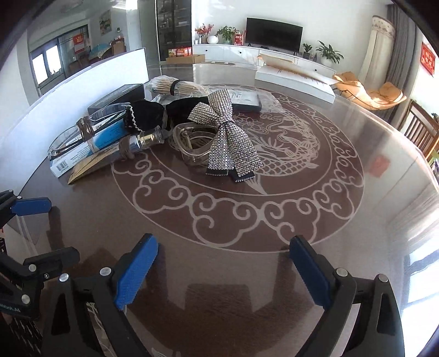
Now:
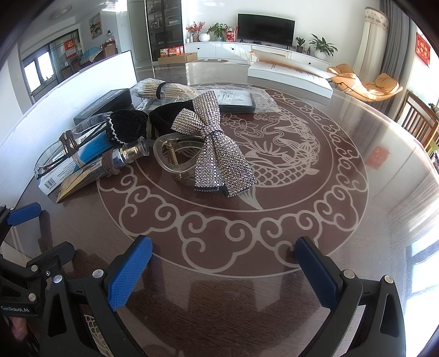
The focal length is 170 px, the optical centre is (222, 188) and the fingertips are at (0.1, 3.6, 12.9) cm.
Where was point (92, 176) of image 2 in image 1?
[107, 160]
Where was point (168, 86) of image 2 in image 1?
[182, 84]
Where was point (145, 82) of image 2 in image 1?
[159, 79]
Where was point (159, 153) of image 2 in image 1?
[178, 138]
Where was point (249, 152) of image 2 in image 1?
[255, 146]
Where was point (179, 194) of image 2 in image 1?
[191, 178]
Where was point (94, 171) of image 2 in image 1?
[109, 155]
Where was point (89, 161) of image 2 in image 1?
[104, 146]
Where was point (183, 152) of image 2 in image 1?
[194, 142]
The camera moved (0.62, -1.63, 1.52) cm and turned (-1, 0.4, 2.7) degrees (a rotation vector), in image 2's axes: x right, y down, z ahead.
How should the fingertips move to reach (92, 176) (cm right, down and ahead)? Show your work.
Same point in image 1: (107, 160)
Lens distortion: too large to triangulate
Depth ≈ 13.7 cm
Right of the camera ≈ -13.4 cm
Down from the camera ≈ -1.2 cm
Offset = (right, down, depth) - fingertips = (-13.4, -1.2, 13.7) - (0.1, 3.6, 12.9) = (-13.5, -4.8, 0.8) cm
Would closing now pinch that exact spot? no
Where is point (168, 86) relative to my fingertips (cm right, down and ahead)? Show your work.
Same point in image 1: (182, 84)
Lens distortion: too large to triangulate
Depth ≈ 19.6 cm
Right of the camera ≈ -7.4 cm
Down from the camera ≈ -14.0 cm
Offset = (right, down, depth) - fingertips = (-7.4, -14.0, 19.6) - (0.1, 3.6, 12.9) = (-7.5, -17.6, 6.7) cm
Would closing now pinch that exact spot? no
